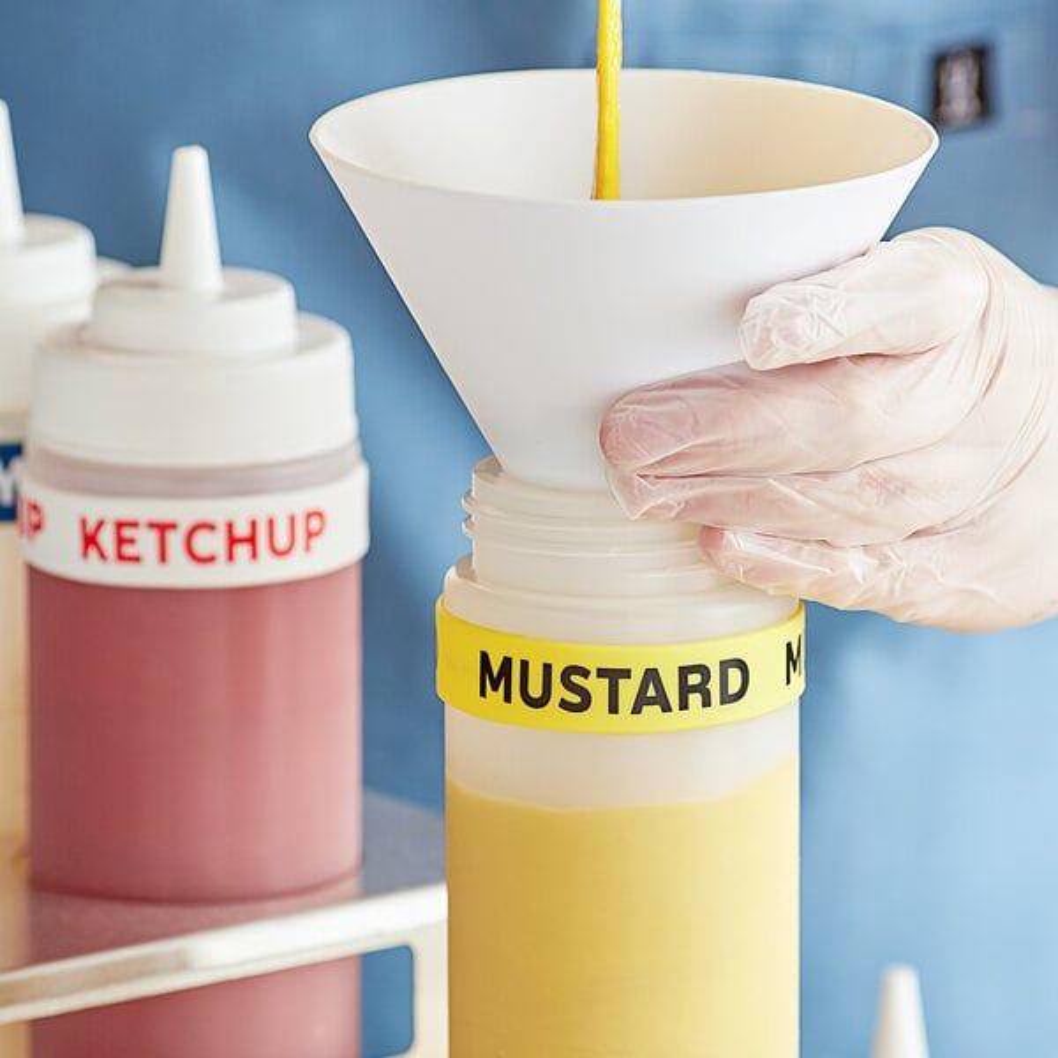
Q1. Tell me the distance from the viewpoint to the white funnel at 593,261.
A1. ~607 millimetres

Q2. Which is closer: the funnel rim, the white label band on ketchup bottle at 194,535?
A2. the funnel rim

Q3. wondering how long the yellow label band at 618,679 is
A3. ~71 millimetres

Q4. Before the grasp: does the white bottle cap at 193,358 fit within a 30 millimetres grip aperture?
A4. nope

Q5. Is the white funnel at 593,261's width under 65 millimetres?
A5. nope

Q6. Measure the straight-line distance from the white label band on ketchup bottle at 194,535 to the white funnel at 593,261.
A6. ~159 millimetres

